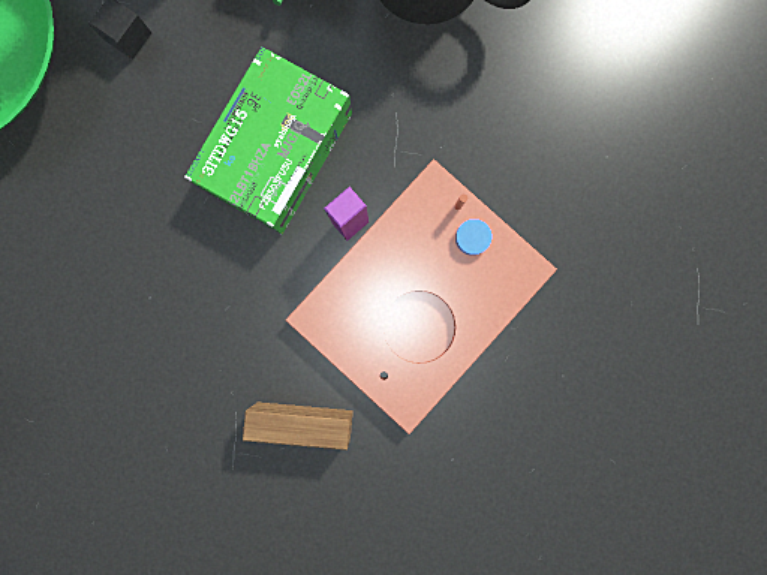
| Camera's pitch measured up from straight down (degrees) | 3° |
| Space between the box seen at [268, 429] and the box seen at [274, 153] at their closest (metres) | 0.107 m |
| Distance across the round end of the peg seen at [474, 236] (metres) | 0.021 m |
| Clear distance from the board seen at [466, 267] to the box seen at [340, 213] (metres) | 0.004 m |
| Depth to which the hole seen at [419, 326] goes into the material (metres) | 0.007 m |
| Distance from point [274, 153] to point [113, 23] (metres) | 0.132 m |
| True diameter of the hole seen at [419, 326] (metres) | 0.045 m |
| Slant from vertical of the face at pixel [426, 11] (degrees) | 0° |
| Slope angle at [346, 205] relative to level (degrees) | 0° |
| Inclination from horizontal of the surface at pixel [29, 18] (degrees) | 31° |
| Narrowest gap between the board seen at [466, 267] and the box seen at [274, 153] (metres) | 0.040 m |
